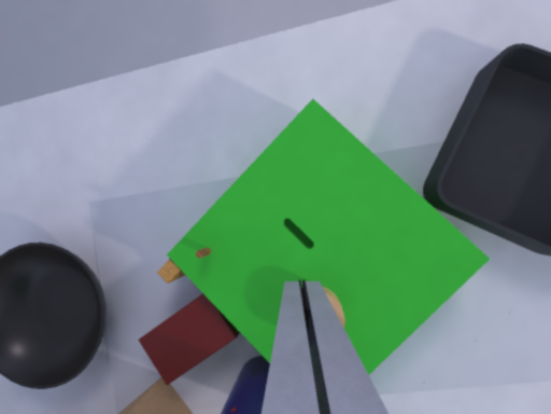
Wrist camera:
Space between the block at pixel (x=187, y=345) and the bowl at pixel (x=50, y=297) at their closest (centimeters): 3.8
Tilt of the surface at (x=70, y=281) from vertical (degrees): 90
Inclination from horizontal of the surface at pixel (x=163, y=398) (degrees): 90
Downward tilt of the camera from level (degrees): 83
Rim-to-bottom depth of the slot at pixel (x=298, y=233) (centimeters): 1.4
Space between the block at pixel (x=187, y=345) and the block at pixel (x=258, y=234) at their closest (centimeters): 0.4
